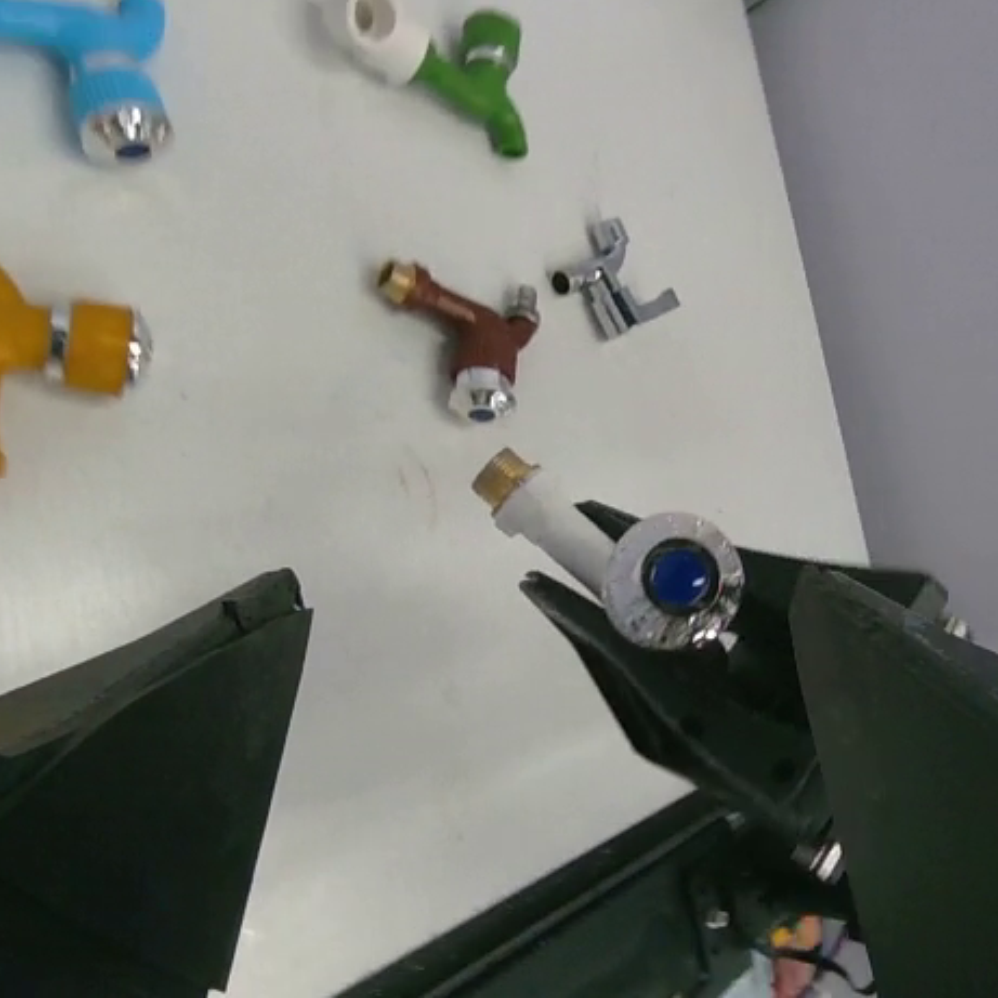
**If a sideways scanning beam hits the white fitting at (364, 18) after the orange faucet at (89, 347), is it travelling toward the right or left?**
right

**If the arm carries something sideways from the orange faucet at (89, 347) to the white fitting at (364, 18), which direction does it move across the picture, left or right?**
right

